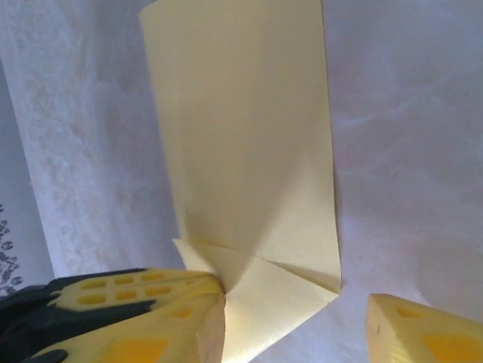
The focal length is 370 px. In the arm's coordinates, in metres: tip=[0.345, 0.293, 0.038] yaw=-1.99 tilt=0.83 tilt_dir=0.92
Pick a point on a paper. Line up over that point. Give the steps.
Paper: at (235, 42)
Where the gripper would land: (359, 273)
Error right in the picture ≈ -0.056 m
Error up in the picture ≈ 0.068 m
Picture right, in the arm's axes = (cos(yaw), sin(yaw)) = (cos(-1.99), sin(-1.99)) = (-0.407, -0.913)
Picture up, in the arm's axes = (-sin(yaw), cos(yaw)) = (0.913, -0.407)
Move = error right * picture right + error up * picture up = -0.056 * (-0.407, -0.913) + 0.068 * (0.913, -0.407) = (0.085, 0.023) m
New position = tip + move = (0.345, 0.293) + (0.085, 0.023) = (0.430, 0.316) m
Distance to move = sqrt(0.085^2 + 0.023^2) = 0.088 m
Lined up before the move (within 0.02 m)? 0.088 >= 0.02, so no
